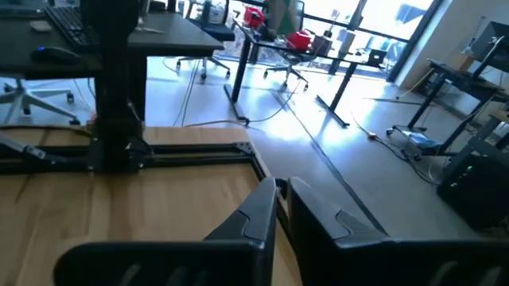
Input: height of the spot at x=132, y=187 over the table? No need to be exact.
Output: 0 in
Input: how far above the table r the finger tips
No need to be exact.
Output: 18 in
